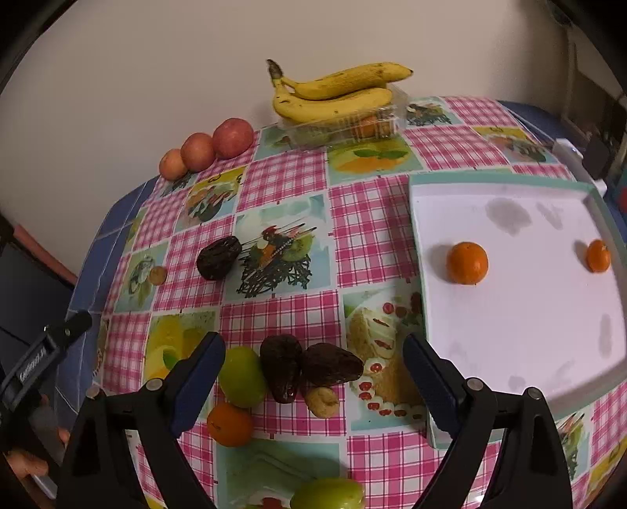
**Is the camera more than 35 centimetres away from the small brown fruit located at column 158, row 275?**
no

**what is distance of the white tray located at column 509, row 184 to the camera
A rough figure will do. Say it as you would aloud.**
eighteen centimetres

**How far off is the green fruit located at column 242, row 377 from whoever took this picture? A rough figure will do. Say it as you would aloud.**
sixteen centimetres

**Depth to the desk located at column 372, row 219, please. A rough figure will do. Say it as you would aloud.**
twenty-three centimetres

**Which one is deeper in the image, the spot at pixel column 280, row 240 or the orange located at column 229, row 424?**
the spot at pixel column 280, row 240

**Would you say the spot at pixel column 395, row 416 lies more than 22 centimetres from where the camera is?**
no

**Depth to the spot at pixel column 369, row 401, please. A rough figure will do. Say it as you would aloud.**
sixteen centimetres

